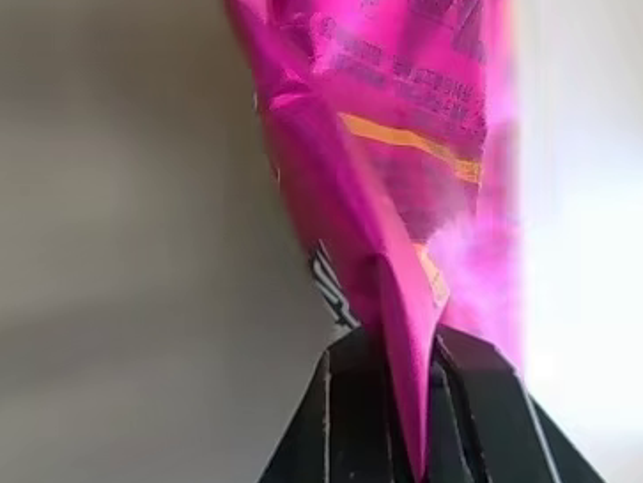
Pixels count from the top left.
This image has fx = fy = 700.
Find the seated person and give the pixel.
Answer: This photo doesn't show any seated person.
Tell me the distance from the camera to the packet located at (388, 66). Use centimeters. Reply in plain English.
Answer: Looks like 12.4 cm.
